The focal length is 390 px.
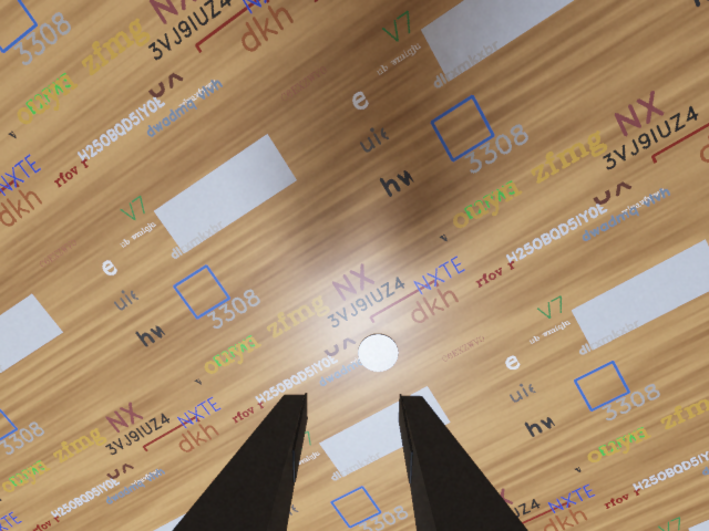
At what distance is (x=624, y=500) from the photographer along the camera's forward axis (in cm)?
25.8

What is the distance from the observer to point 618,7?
0.197 m

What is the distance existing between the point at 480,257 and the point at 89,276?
23.3 cm

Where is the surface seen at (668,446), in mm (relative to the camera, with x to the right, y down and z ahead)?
(198, 114, 248)

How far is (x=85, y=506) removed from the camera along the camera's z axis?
10.84 inches

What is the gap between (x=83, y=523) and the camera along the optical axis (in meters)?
0.279

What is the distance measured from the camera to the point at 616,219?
0.219m

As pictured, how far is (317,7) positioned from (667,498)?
36.5 centimetres

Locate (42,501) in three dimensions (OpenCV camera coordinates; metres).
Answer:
(-0.218, 0.165, 0.276)

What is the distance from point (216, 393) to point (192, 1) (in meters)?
0.224

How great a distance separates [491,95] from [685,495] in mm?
281

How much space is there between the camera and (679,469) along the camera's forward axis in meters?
0.251

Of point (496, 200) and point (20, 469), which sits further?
point (20, 469)

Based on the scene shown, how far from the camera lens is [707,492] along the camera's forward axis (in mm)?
254

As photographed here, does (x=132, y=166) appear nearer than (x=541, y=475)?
Yes

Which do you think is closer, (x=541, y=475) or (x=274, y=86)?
(x=274, y=86)

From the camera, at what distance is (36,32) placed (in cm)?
21.0
